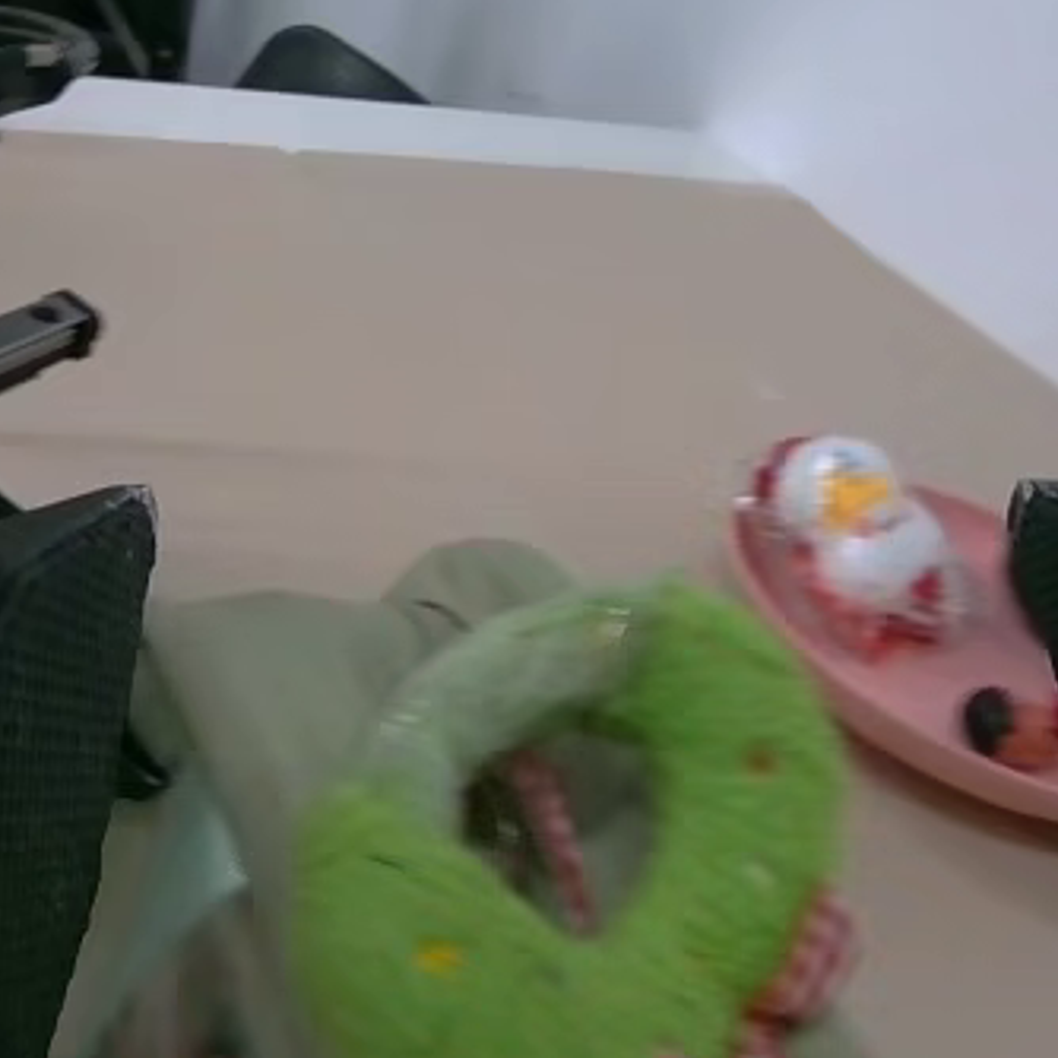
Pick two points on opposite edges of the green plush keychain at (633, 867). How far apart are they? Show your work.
Real span ≈ 8.7 cm
Edge pixels: (299, 867), (834, 867)
Apparent span = 834 - 299 = 535 px
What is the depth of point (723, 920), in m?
0.190
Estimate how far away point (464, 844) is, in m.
0.191
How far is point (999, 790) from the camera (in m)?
0.374
